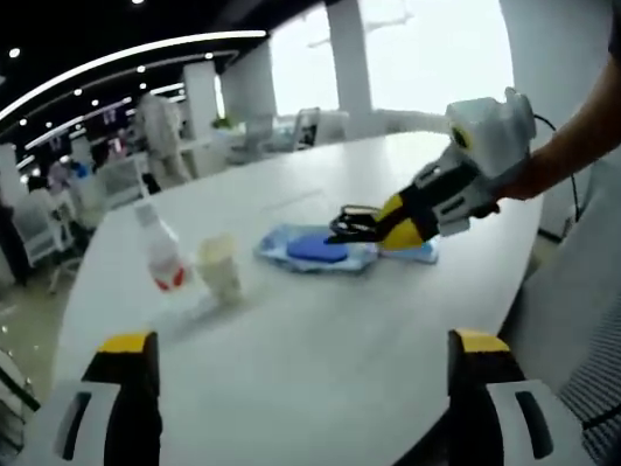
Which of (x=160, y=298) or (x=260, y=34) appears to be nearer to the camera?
(x=160, y=298)

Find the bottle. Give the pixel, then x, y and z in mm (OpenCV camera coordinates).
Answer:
(159, 251), at (-179, 23, 255)

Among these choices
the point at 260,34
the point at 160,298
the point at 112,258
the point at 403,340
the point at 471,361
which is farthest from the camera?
the point at 260,34

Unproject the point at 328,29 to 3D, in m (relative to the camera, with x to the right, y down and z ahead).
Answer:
(0.290, -2.852, 2.614)

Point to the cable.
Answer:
(351,217)

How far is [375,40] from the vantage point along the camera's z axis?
2237mm

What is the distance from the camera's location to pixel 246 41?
4.228 m

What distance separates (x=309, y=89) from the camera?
11.681ft

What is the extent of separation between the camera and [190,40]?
294.6cm

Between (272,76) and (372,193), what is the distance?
4.626m

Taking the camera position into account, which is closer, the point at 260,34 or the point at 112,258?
the point at 112,258

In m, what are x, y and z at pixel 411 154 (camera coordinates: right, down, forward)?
(0.479, -0.367, 1.062)

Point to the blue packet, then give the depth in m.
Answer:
(314, 249), 0.425 m

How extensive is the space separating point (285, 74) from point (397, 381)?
4.747 meters

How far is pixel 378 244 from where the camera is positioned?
24.6cm

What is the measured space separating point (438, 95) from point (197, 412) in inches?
111.25

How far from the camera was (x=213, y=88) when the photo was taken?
15.756 ft

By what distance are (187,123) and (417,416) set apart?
20.820 feet

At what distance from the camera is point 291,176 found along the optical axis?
34.56 inches

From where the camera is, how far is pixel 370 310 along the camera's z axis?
0.308 m
